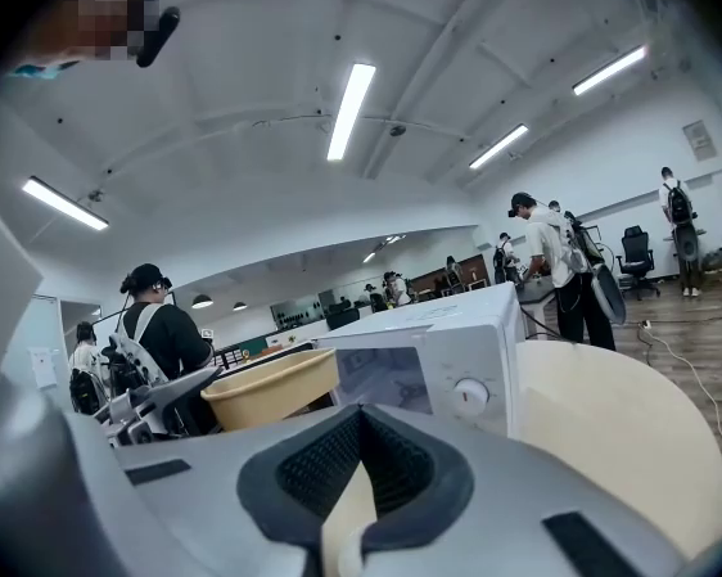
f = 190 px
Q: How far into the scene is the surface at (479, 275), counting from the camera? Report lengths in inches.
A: 166.3 inches
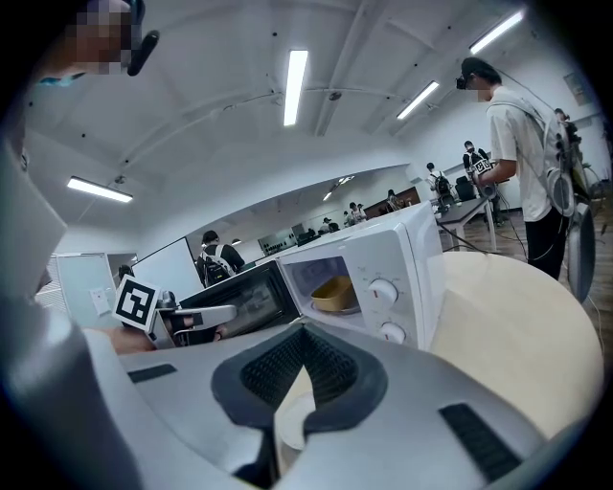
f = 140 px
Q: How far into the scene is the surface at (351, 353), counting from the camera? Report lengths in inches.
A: 2.5 inches
